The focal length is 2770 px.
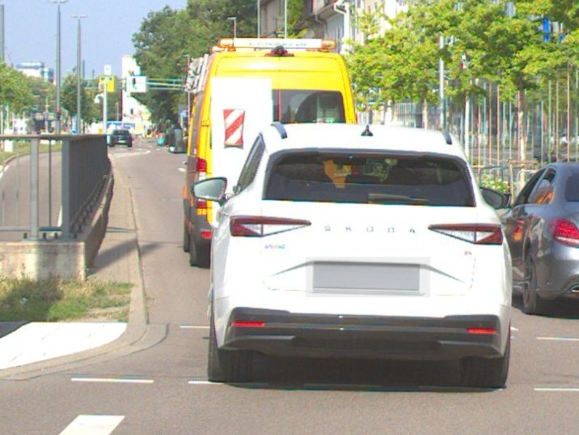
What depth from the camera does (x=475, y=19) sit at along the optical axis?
2941 inches

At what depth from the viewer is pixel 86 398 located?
16322mm

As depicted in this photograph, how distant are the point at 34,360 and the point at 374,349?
11.1 ft

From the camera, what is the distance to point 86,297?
79.1ft

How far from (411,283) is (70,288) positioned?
354 inches

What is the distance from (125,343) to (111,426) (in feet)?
17.0

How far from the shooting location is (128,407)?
15990 millimetres

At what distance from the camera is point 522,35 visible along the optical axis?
64888 millimetres

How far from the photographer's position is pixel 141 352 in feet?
63.7

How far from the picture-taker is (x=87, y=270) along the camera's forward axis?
85.8ft

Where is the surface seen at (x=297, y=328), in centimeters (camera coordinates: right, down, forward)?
(5, 62, 1570)

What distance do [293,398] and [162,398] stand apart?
2.56 ft

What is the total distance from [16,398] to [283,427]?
6.01 ft

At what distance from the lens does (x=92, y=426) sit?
14988mm

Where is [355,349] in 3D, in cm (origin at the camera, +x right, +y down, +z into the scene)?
(38, 74, 1576)

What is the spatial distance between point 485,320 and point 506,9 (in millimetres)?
49844

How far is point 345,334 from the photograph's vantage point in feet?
51.4

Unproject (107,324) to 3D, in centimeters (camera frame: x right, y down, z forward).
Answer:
(-149, 87, 2296)
